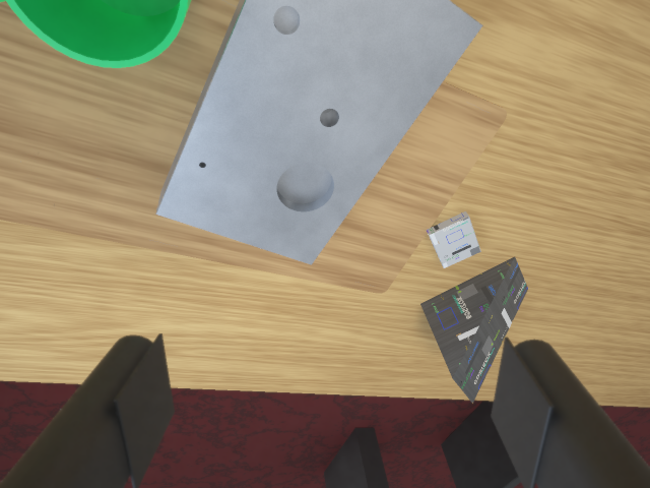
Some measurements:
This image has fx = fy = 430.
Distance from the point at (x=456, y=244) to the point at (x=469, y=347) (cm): 10 centimeters
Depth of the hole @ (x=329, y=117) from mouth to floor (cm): 2 centimeters
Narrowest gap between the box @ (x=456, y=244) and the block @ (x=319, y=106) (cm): 9 centimeters
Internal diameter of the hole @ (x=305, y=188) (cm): 4 centimeters
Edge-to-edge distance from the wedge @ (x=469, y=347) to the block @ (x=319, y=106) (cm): 16 centimeters
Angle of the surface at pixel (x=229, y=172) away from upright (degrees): 90 deg
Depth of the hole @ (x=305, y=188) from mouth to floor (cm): 1 centimeter
